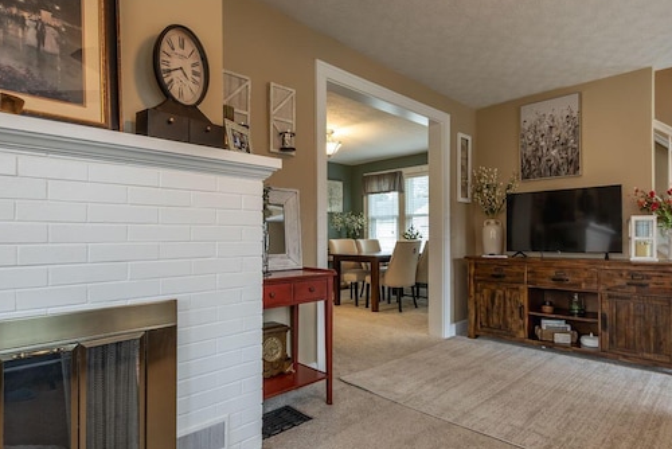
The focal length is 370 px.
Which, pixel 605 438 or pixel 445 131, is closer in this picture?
pixel 605 438

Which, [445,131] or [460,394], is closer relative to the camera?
[460,394]

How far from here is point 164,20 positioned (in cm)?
161

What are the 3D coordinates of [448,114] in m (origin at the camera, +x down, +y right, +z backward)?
(-1.18, 1.22, -3.87)

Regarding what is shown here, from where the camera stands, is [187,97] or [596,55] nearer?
[187,97]

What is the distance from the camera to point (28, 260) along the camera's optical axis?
3.99 ft

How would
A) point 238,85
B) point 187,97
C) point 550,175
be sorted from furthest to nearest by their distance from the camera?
point 550,175, point 238,85, point 187,97

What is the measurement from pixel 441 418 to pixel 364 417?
1.42 feet

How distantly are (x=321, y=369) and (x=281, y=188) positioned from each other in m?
1.28

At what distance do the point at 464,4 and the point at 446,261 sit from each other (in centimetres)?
238

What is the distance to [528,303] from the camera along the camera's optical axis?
3297 millimetres

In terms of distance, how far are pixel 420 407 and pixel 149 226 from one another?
69.8 inches

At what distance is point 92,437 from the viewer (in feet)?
4.22

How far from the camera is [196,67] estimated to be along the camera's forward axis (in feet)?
5.46

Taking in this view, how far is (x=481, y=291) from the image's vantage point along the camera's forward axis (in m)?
3.58

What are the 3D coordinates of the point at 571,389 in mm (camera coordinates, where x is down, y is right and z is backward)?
(1117, 1605, -2340)

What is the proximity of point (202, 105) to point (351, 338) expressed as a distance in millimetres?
2777

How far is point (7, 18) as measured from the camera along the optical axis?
127 centimetres

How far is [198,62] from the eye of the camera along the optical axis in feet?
5.49

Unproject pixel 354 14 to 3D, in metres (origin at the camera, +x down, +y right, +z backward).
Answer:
(-1.42, 0.14, -2.50)

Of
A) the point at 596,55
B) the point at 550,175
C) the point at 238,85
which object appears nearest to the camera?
the point at 238,85

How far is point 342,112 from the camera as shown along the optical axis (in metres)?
4.70

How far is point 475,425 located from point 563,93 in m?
3.22
